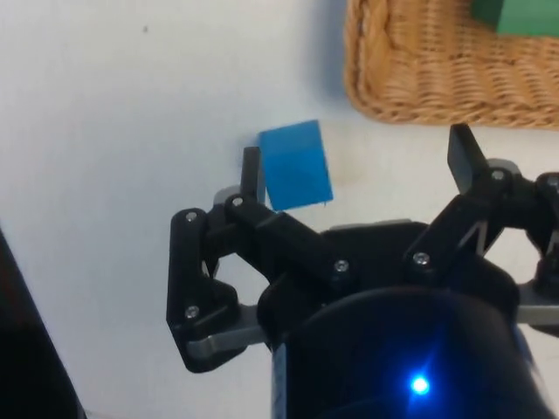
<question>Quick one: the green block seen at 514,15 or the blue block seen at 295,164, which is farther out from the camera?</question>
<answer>blue block</answer>
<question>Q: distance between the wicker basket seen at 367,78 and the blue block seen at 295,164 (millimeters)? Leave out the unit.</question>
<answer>80</answer>
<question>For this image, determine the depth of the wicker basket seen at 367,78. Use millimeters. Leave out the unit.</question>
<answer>351</answer>
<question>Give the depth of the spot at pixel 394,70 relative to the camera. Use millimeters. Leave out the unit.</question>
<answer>381</answer>
